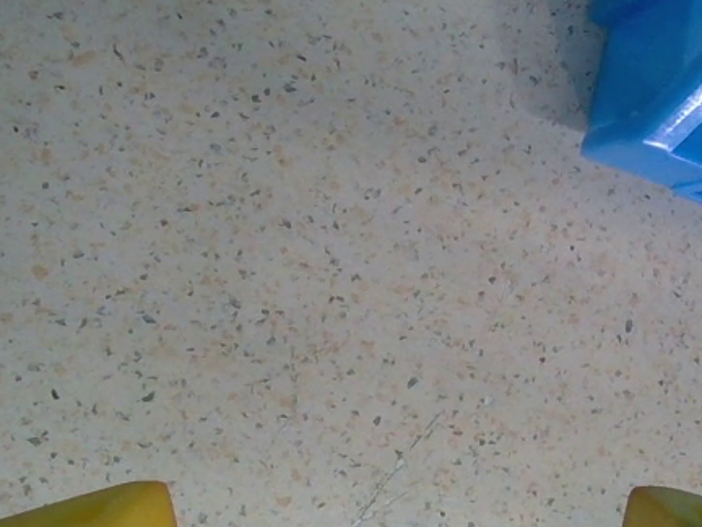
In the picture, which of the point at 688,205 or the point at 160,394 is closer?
the point at 160,394

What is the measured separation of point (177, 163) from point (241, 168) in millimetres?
21

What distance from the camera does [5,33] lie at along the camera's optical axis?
7.98 inches

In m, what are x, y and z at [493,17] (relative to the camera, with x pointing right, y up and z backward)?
(0.054, 0.093, -0.238)

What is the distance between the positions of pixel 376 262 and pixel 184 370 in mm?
76

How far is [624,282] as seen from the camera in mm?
251

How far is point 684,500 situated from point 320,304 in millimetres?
156

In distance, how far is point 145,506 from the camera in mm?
84

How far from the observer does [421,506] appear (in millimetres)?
232

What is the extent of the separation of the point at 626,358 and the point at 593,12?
13.8 cm

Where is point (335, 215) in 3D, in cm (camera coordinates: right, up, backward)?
(-0.5, 1.7, -22.6)

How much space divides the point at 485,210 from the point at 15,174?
159 millimetres

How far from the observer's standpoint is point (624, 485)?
0.252m

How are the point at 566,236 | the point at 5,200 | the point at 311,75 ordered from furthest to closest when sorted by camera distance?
the point at 566,236 → the point at 311,75 → the point at 5,200

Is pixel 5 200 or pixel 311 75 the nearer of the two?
pixel 5 200

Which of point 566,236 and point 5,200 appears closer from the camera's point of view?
point 5,200

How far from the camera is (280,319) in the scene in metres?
0.221

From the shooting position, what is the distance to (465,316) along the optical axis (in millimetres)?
236

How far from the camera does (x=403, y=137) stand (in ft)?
0.758

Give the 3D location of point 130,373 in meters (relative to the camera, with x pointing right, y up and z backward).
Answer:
(-0.072, -0.036, -0.210)

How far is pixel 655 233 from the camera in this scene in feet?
0.835

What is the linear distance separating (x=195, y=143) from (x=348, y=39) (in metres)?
0.065

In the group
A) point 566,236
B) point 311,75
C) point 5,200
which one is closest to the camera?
point 5,200
